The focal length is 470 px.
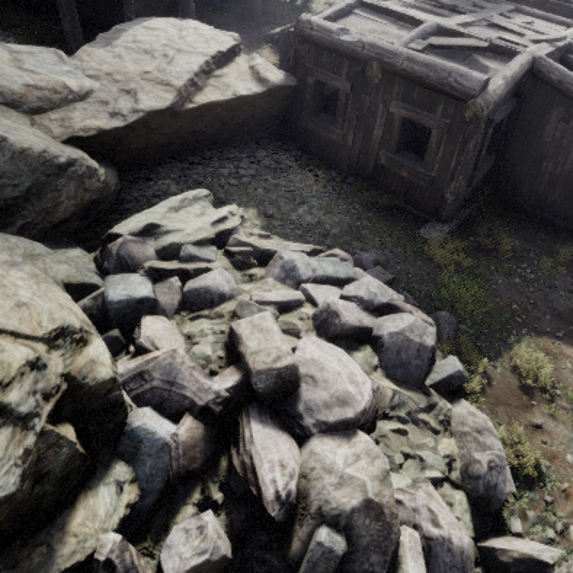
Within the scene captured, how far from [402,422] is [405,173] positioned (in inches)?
223

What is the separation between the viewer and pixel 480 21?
412 inches

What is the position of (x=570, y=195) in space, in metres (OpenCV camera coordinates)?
(6.36, -2.03, 9.49)

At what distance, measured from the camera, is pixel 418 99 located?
8.57 m

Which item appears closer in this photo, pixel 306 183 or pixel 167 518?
pixel 167 518

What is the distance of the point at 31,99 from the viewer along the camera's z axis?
7920mm

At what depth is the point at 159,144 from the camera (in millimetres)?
9570

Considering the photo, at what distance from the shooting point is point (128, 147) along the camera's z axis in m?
8.99

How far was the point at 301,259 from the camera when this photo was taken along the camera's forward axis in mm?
7264

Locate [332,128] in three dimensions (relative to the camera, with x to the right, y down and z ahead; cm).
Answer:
(107, -365, 1032)

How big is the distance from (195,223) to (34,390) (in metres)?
4.46

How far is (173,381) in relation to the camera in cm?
512

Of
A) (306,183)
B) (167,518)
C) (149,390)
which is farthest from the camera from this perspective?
(306,183)

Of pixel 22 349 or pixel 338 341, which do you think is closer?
pixel 22 349

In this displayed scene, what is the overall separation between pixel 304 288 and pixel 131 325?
2288 mm

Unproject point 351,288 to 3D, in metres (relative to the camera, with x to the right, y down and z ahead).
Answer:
(0.99, 0.01, 6.95)

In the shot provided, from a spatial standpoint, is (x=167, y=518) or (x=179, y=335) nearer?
(x=167, y=518)

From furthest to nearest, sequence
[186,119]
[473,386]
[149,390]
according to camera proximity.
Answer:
[186,119]
[473,386]
[149,390]

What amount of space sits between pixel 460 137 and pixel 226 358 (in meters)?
6.03

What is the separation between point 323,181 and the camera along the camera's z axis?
34.1ft

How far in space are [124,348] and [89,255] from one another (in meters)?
2.25

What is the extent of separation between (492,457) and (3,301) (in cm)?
512

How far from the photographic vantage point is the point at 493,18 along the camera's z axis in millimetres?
10597
